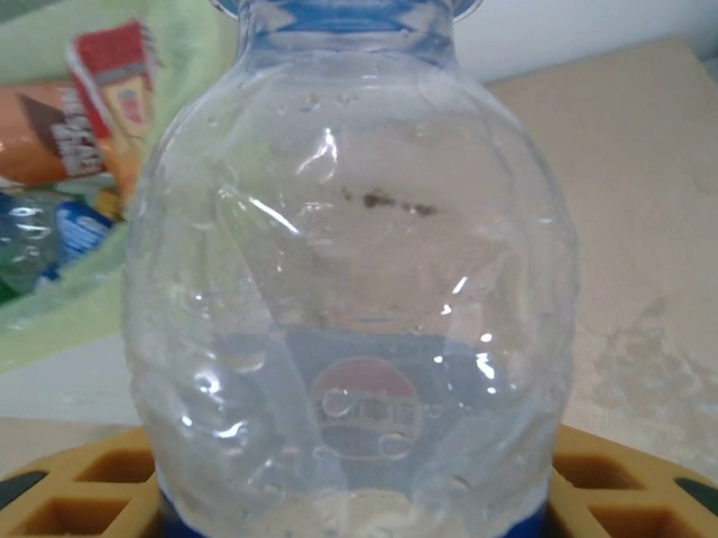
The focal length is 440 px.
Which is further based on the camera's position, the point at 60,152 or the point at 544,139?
the point at 544,139

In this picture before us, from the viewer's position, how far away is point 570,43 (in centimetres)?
51.6

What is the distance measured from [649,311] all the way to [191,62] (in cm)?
41.1

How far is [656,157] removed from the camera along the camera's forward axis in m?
0.455

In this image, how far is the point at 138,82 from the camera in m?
0.217

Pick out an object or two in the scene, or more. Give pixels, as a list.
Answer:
- blue label (449, 387)

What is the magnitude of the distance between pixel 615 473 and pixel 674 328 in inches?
15.66

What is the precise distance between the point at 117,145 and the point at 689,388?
17.61 inches

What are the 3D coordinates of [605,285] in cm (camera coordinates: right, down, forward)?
(23.3, 1.8, 41.1)

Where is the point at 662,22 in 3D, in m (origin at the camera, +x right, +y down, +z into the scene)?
(0.354, -0.281, 0.507)

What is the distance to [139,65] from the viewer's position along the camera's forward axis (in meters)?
0.218

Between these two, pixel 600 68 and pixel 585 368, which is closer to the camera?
pixel 585 368

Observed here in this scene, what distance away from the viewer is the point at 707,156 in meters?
0.443

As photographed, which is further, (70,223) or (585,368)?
(585,368)

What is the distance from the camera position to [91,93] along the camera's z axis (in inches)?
8.66

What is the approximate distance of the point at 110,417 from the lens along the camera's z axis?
0.324 m

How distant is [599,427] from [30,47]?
510 mm

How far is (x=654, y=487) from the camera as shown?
0.060m
